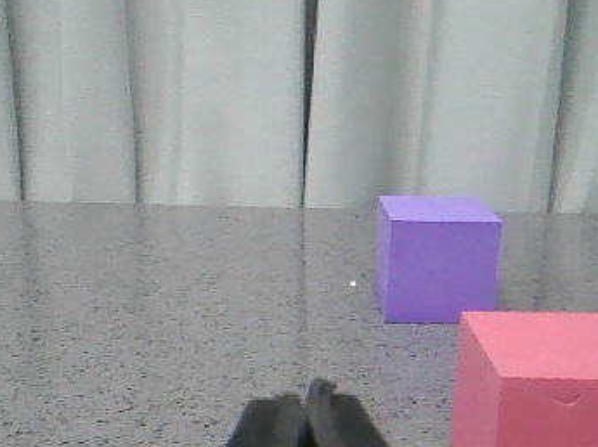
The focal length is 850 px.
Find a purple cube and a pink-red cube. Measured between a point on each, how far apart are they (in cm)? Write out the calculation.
Purple cube: pixel (435, 241), depth ≈ 46.3 cm
Pink-red cube: pixel (567, 402), depth ≈ 27.4 cm
Gap across the image ≈ 5.7 cm
Depth gap = 46.3 - 27.4 = 18.9 cm
Distance = √(gap across the image² + depth gap²) = √(5.7² + 18.9²) = 19.7 cm
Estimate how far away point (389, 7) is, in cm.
67.6
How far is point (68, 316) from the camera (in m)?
0.475
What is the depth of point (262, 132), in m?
0.704
